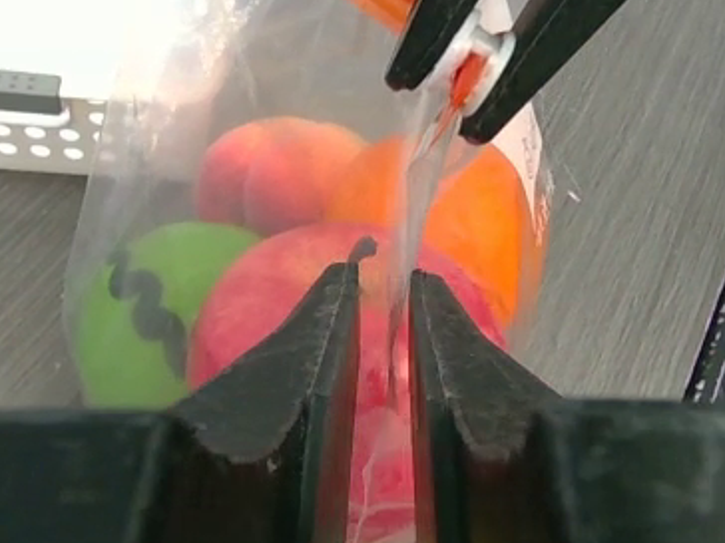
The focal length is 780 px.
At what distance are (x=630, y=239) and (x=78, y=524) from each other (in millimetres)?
433

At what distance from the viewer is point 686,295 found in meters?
0.42

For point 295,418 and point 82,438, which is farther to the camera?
point 295,418

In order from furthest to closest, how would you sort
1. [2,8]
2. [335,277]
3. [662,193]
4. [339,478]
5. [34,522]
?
[662,193]
[2,8]
[335,277]
[339,478]
[34,522]

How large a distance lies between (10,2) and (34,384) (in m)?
0.22

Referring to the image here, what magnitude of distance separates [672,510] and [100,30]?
17.70 inches

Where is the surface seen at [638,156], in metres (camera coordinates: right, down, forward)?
(0.168, -0.070, 0.465)

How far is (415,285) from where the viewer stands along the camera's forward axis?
13.4 cm

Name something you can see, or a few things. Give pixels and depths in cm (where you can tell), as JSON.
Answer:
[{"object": "white slider", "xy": [467, 78], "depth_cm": 12.3}, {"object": "fruits", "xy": [291, 311]}]

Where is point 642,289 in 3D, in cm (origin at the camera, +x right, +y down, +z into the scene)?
(15.1, 0.9, 41.9)

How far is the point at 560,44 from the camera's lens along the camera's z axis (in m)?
0.12

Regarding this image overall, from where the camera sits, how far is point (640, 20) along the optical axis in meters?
0.53

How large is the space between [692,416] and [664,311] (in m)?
0.41

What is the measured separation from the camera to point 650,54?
1.679 ft

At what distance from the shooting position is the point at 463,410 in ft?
0.27

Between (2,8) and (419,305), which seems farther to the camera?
(2,8)

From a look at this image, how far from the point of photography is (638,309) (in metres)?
0.41

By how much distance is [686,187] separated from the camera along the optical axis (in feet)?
1.51
